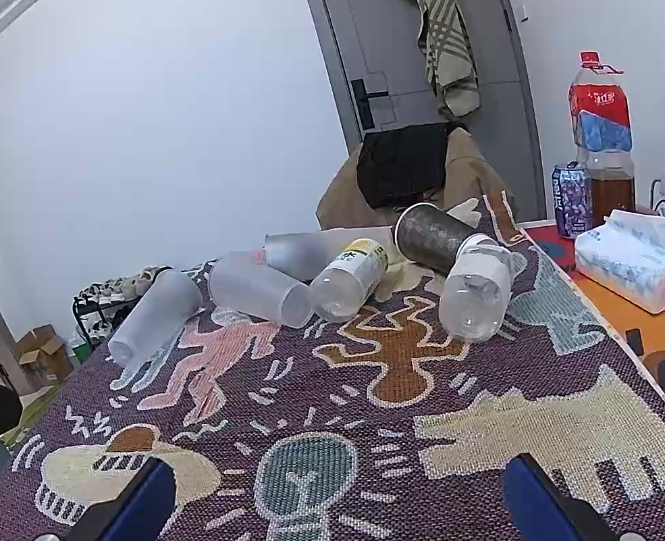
depth check: the tissue pack vs the surface at column 194, row 259, which is farther
Tell me briefly. Answer: Farther: the surface at column 194, row 259
Need to know how much deeper the surface at column 42, row 117 is than the big drink bottle at column 604, row 140. Tell me briefly. Answer: 1.31 metres, approximately.
Do you see a dark glittery cup anywhere? Answer: yep
Estimate depth: the soda can. Tell me briefly. Answer: About 0.55 metres.
